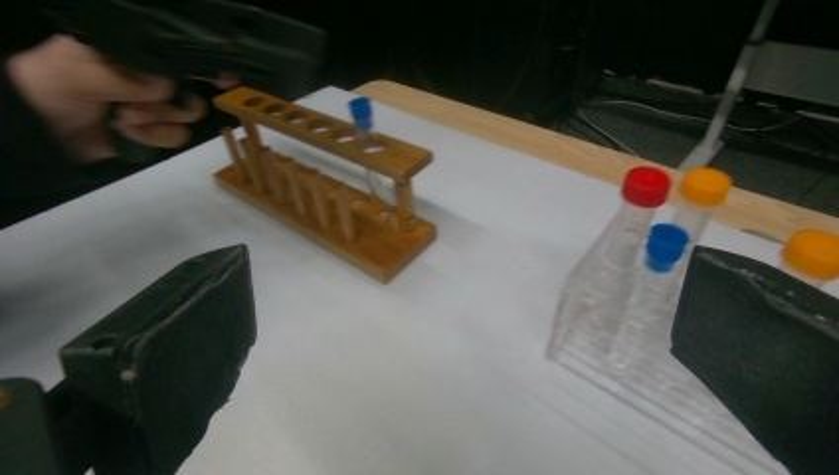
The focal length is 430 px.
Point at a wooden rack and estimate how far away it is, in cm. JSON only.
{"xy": [371, 230], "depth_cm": 36.3}
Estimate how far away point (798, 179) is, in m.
1.399
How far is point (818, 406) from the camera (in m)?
0.061
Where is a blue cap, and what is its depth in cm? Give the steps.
Location: (667, 238)
Endpoints: (667, 224), (667, 270)
Size in pixels = 270 - 224 = 46 px
Actual size ≈ 2.1 cm
Distance from the camera = focal length · actual size / size in pixels = 430 · 2.1 / 46 = 19.6 cm
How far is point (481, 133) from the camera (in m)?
0.545
